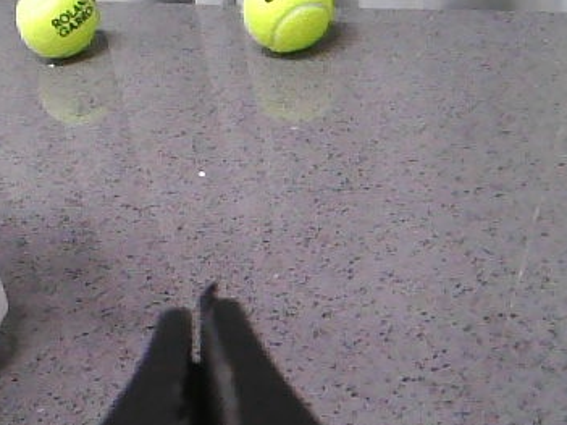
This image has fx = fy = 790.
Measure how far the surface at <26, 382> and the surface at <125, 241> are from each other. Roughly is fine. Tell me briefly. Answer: Estimated: 0.10 meters.
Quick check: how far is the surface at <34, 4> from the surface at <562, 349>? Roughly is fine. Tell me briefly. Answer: It comes to 0.47 meters.
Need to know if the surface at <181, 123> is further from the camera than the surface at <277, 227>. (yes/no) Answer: Yes
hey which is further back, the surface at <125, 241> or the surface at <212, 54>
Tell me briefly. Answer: Farther: the surface at <212, 54>
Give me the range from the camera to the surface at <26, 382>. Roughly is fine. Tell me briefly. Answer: Roughly 0.36 meters from the viewpoint.
